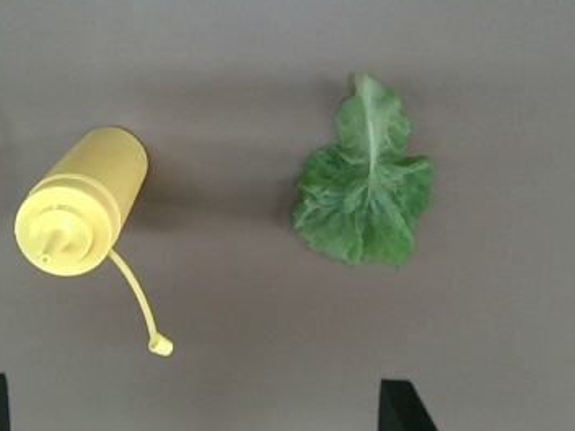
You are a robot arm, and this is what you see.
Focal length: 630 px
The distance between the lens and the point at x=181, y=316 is 600 mm.
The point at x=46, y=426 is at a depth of 640 mm.
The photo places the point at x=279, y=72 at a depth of 521 mm.
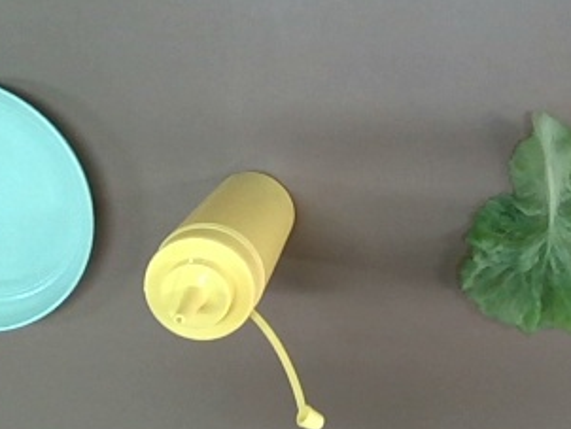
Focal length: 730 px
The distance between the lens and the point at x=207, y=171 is 569 mm.
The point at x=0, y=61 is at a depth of 574 mm.
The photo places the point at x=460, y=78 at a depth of 516 mm.
